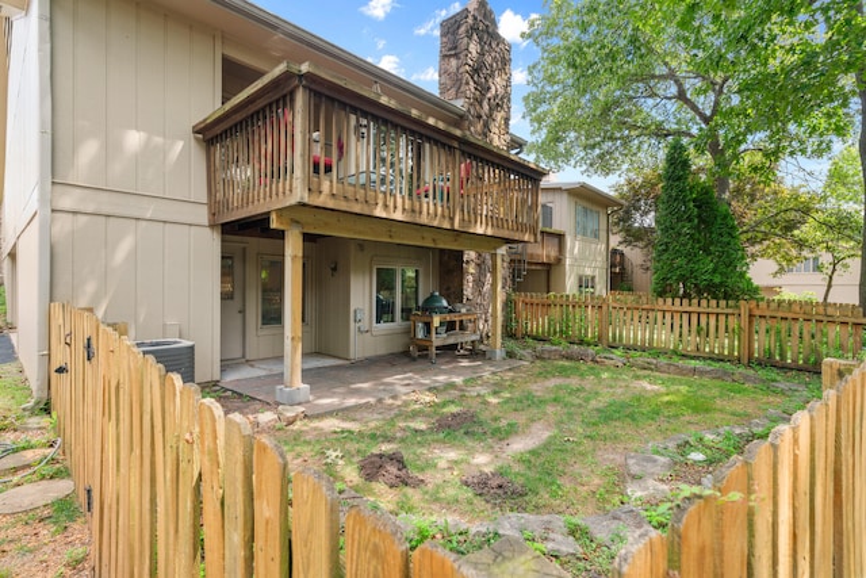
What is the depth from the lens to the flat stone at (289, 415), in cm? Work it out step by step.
Opposite edges: (276, 414), (305, 414)
Actual size across the view ≈ 34.2 cm
Size in the image = 305 − 276 = 29 px
Focal length ≈ 410 px
Distance from the camera = focal length × actual size / size in the image = 410 × 34.2 / 29 = 483.5 cm
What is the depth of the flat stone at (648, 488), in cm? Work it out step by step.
Opposite edges: (625, 487), (670, 490)
Actual size across the view ≈ 34.2 cm
Size in the image = √((670 − 625)² + (490 − 487)²) = 45 px
Distance from the camera = focal length × actual size / size in the image = 410 × 34.2 / 45 = 311.6 cm
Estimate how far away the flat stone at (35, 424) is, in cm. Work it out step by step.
Opposite edges: (18, 425), (52, 425)
Actual size across the view ≈ 35.6 cm
Size in the image = 52 − 18 = 34 px
Distance from the camera = focal length × actual size / size in the image = 410 × 35.6 / 34 = 429.3 cm
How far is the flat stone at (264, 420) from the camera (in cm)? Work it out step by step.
Opposite edges: (253, 421), (278, 416)
Actual size across the view ≈ 28.5 cm
Size in the image = √((278 − 253)² + (421 − 416)²) = 25 px
Distance from the camera = focal length × actual size / size in the image = 410 × 28.5 / 25 = 467.4 cm
